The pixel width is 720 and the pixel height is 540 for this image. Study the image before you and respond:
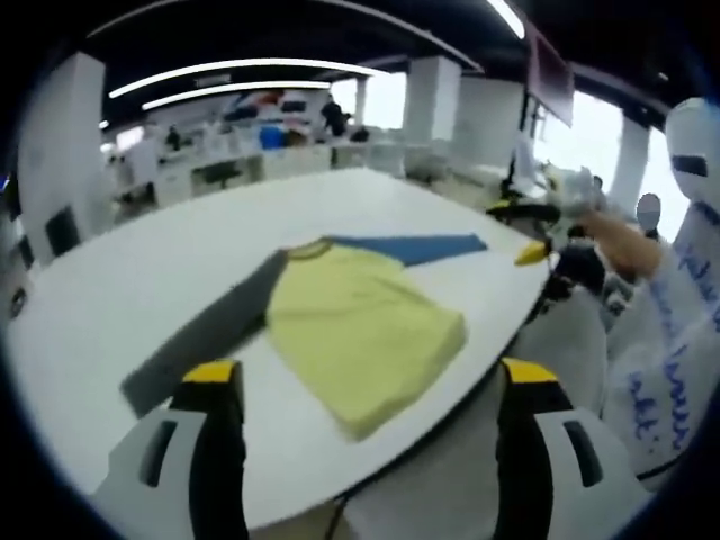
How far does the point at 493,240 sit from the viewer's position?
0.706m

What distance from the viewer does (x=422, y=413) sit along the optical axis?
263mm

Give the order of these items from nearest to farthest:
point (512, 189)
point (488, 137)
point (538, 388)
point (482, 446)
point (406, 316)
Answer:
1. point (538, 388)
2. point (482, 446)
3. point (406, 316)
4. point (512, 189)
5. point (488, 137)

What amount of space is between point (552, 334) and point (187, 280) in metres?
0.788

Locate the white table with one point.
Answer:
(124, 304)

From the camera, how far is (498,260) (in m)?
0.602

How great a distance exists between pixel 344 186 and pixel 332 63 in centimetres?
520.0

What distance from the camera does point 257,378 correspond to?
0.924 ft

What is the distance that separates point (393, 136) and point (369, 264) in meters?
2.820

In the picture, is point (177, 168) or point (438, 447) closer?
point (438, 447)

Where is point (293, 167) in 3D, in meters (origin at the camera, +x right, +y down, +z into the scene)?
(-0.803, -1.034, 2.330)

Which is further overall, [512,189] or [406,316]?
[512,189]

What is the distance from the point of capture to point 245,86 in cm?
417.1

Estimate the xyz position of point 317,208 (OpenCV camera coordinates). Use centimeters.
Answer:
(-17.3, -18.9, 79.5)

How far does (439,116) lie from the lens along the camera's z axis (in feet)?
12.255

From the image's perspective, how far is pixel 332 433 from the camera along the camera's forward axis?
23.3cm

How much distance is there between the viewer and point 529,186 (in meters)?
0.876

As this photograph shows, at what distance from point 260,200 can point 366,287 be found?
634 millimetres
